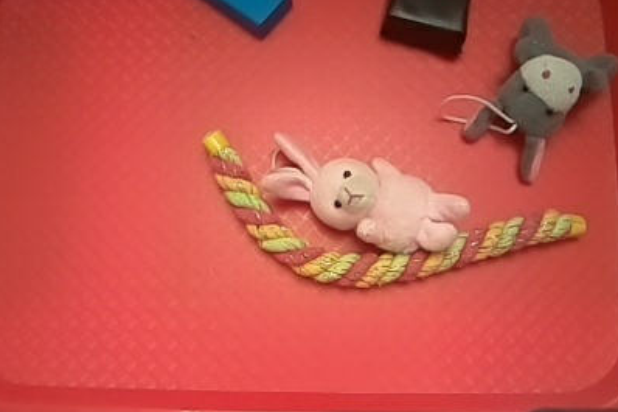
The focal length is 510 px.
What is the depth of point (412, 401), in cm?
27.6
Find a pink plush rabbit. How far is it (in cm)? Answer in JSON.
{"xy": [395, 212], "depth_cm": 26.0}
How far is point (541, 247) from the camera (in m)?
0.286
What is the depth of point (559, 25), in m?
0.297
